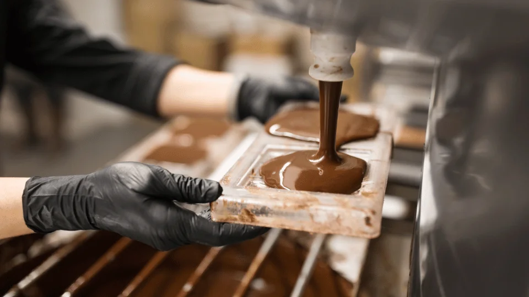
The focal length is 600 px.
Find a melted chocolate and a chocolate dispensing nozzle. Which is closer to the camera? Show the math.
Melted chocolate: at (320, 160), depth ≈ 52.2 cm
Chocolate dispensing nozzle: at (332, 56), depth ≈ 45.4 cm
Comparison: 45.4 < 52.2
Closer to the camera: chocolate dispensing nozzle
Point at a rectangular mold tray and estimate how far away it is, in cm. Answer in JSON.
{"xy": [308, 204], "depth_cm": 46.1}
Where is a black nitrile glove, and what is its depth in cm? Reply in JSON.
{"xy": [131, 207], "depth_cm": 49.6}
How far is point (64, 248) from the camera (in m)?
0.63
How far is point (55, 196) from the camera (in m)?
0.52
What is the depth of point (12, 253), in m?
0.61
